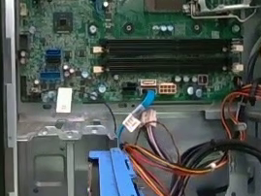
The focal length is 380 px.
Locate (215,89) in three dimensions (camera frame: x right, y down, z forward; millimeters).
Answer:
(93, -9, 433)

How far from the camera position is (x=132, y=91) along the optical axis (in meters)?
0.418

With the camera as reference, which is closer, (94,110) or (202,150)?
(202,150)

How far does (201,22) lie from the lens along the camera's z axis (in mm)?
428

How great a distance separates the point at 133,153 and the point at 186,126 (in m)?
0.084

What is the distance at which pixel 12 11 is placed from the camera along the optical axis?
25.9cm

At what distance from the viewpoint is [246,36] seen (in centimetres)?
44.5

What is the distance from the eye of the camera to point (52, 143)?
427 mm

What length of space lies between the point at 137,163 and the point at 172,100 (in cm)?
8.6

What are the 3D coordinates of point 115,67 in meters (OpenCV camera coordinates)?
(-0.017, -0.033, 0.413)

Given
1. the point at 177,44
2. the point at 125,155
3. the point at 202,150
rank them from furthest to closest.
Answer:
the point at 177,44, the point at 202,150, the point at 125,155

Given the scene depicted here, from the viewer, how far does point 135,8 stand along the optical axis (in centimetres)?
41.9

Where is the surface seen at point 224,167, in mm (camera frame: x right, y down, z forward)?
(105, 78, 446)

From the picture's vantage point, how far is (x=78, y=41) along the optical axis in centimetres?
41.2

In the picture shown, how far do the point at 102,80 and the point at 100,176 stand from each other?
222mm

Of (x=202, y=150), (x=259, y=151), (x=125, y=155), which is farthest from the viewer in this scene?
(x=202, y=150)

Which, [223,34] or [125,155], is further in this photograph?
[223,34]

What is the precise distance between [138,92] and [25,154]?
5.67 inches

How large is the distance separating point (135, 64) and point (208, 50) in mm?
81

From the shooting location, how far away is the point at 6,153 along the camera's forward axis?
10.15 inches

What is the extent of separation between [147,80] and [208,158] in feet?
0.346

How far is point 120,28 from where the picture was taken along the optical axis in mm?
417
